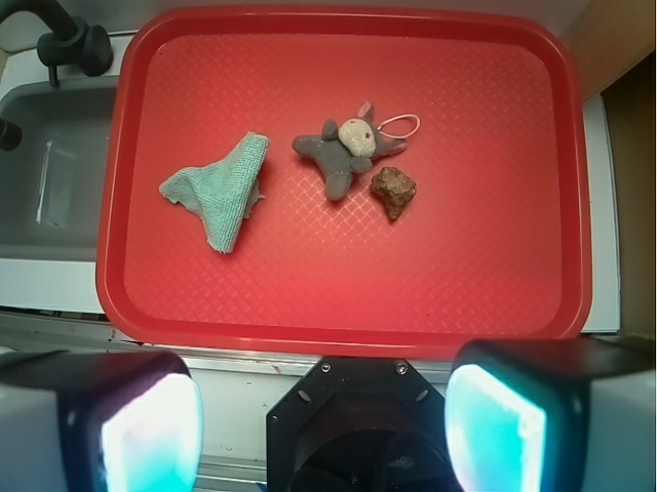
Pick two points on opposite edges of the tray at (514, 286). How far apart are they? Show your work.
Real size ≈ 41.3 cm
Edges: (107, 172), (588, 190)
Size in pixels = √((588 - 107)² + (190 - 172)²) = 481 px
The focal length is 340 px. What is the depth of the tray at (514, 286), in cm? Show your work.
Distance = focal length × real size / size in pixels = 340 × 41.3 / 481 = 29.2 cm
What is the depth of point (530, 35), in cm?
29.1
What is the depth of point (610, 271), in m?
0.28
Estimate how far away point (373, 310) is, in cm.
28.1
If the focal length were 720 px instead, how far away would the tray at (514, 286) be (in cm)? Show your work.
Distance = focal length × real size / size in pixels = 720 × 41.3 / 481 = 61.8 cm
